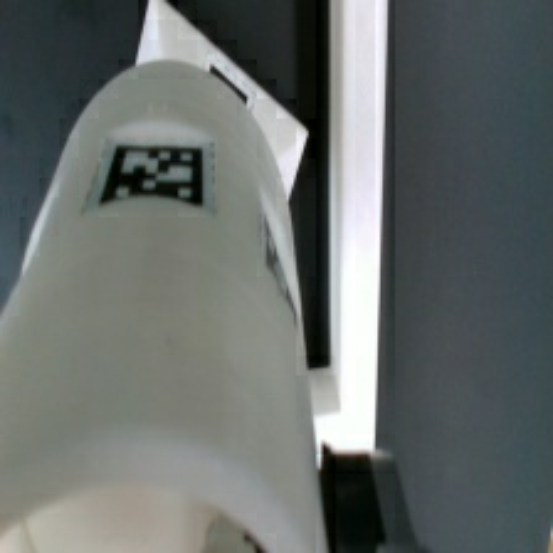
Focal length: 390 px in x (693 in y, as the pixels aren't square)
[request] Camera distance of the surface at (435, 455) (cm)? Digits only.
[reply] 26.5
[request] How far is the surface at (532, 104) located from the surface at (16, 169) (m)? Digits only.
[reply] 0.283
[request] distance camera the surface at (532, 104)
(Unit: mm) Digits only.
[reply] 223
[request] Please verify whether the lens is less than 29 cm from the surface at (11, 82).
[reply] Yes.
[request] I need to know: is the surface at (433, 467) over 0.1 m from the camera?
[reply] Yes.
